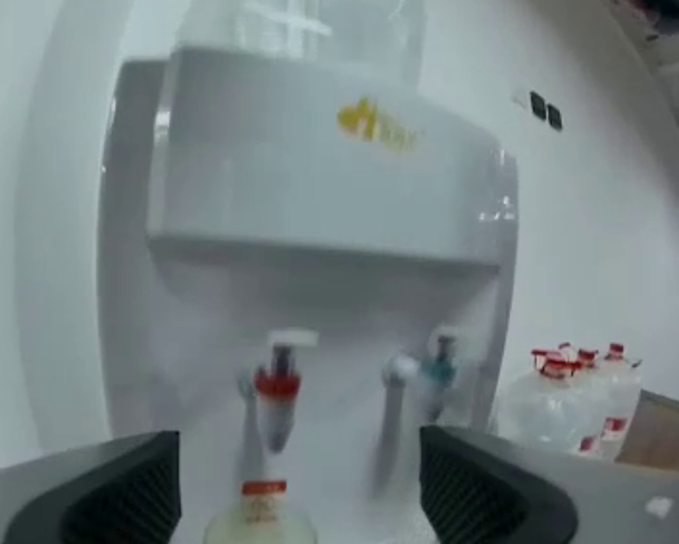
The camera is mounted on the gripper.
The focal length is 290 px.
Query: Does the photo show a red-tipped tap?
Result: yes
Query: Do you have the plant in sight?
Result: no
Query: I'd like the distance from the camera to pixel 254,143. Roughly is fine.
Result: 0.15 m
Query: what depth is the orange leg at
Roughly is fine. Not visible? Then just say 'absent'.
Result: absent
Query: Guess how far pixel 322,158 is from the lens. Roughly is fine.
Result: 0.16 m
